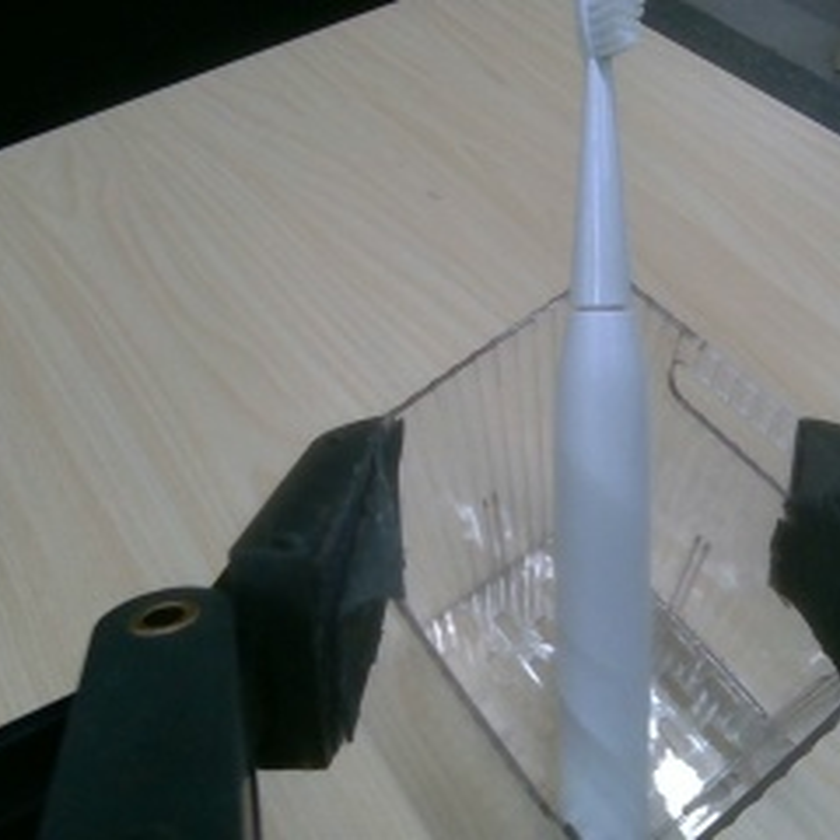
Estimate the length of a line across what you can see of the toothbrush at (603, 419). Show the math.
Actual size ≈ 2.1 cm
Endpoints: (558, 419), (645, 419)
Size in the image = 645 - 558 = 87 px
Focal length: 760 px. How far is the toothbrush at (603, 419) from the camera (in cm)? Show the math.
Distance = focal length * actual size / size in the image = 760 * 2.1 / 87 = 18.3 cm
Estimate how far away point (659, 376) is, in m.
0.196
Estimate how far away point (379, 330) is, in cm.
34.1
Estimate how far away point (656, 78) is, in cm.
45.6
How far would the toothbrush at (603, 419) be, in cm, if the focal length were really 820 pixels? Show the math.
Distance = focal length * actual size / size in the image = 820 * 2.1 / 87 = 19.8 cm
